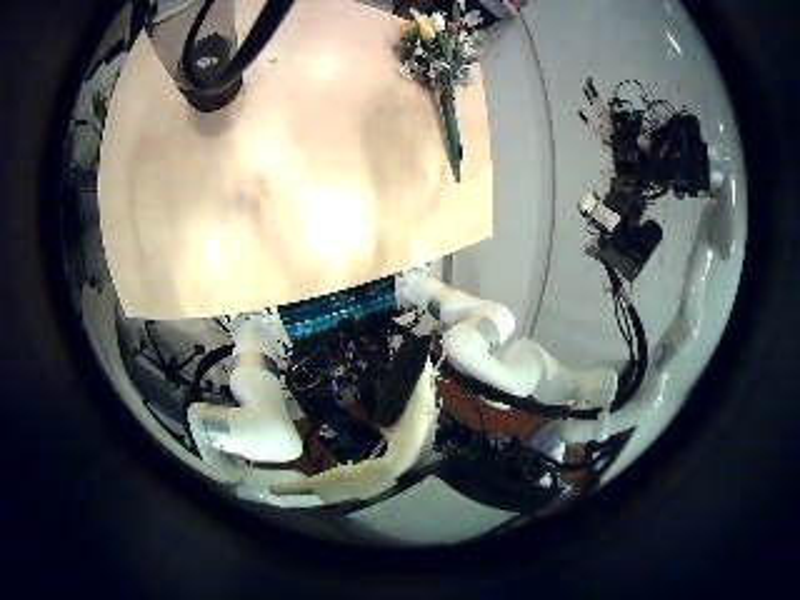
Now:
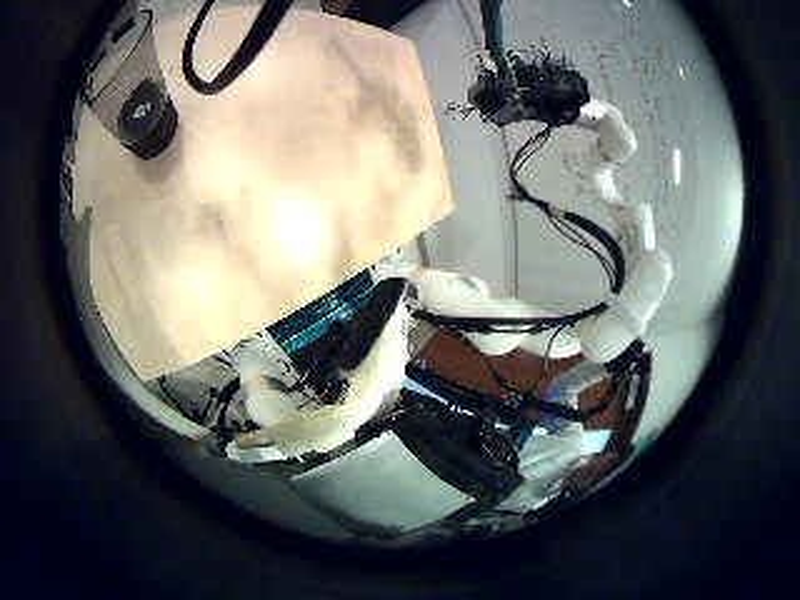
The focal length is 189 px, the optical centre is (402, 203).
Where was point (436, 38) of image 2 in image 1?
[499, 58]
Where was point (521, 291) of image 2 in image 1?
[538, 330]
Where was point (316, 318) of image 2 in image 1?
[327, 311]
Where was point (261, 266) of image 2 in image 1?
[289, 247]
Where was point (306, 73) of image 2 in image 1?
[372, 71]
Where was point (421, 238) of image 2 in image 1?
[451, 254]
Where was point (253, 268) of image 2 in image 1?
[281, 247]
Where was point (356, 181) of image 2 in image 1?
[402, 186]
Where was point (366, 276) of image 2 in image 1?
[390, 282]
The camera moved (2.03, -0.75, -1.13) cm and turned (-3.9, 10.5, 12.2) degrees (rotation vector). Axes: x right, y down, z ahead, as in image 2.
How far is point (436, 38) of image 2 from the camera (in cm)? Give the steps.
Same point in image 1: (499, 58)
Lens distortion: too large to triangulate
Estimated depth ~ 96.6 cm
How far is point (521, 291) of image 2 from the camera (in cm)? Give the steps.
Same point in image 1: (538, 330)
Lens distortion: too large to triangulate
Estimated depth ~ 111.8 cm
